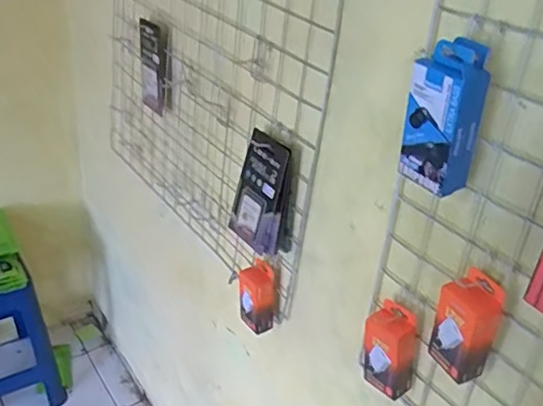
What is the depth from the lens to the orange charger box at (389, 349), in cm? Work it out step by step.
Edge pixels: (393, 300), (388, 397)
Actual size across the view ≈ 12.7 cm
Size in pixels = √((393 - 388)² + (397 - 300)²) = 97 px
Focal length ≈ 580 px
Depth = focal length × actual size / size in pixels = 580 × 12.7 / 97 = 75.9 cm
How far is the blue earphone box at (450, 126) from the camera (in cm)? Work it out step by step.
Edge pixels: (461, 36), (426, 189)
Actual size across the view ≈ 16.4 cm
Size in pixels = √((461 - 426)² + (189 - 36)²) = 157 px
Depth = focal length × actual size / size in pixels = 580 × 16.4 / 157 = 60.6 cm
